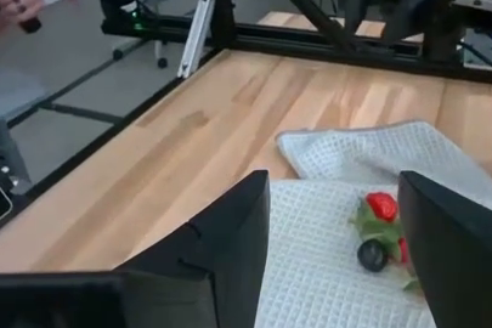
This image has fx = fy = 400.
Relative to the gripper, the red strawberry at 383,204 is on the right.
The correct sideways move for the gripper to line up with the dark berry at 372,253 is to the right.
